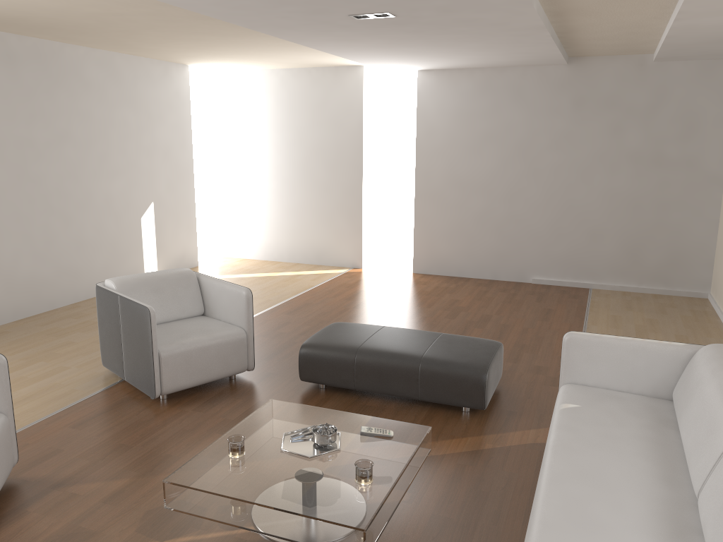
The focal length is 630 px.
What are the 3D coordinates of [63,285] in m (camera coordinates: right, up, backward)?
(-3.02, -0.15, -6.36)

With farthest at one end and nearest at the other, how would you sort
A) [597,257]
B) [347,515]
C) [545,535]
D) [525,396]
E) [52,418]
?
[597,257], [525,396], [52,418], [347,515], [545,535]

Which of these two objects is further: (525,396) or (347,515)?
(525,396)

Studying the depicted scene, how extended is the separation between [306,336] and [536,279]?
3.34 meters

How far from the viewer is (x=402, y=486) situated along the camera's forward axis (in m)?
2.68

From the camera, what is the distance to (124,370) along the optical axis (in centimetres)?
427

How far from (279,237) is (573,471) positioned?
6.64 metres

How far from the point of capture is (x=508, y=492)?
306cm

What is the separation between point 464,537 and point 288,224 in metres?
6.35

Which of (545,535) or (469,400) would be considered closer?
(545,535)

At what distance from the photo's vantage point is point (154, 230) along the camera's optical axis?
758cm

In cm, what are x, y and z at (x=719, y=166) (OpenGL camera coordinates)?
(377, 110, -661)

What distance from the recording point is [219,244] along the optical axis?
9098 millimetres

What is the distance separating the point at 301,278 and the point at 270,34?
11.0ft

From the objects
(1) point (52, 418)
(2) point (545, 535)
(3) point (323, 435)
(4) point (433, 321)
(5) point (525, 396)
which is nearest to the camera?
(2) point (545, 535)

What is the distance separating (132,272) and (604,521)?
6.24 metres

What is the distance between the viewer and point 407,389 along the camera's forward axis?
3.98 metres

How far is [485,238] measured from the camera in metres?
7.66

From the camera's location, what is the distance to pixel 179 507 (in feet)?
8.55

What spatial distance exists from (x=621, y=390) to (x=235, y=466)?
2.06 metres

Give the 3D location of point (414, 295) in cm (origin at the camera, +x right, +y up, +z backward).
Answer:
(58, -27, -692)

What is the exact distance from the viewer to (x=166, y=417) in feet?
12.6

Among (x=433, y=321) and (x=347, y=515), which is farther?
(x=433, y=321)
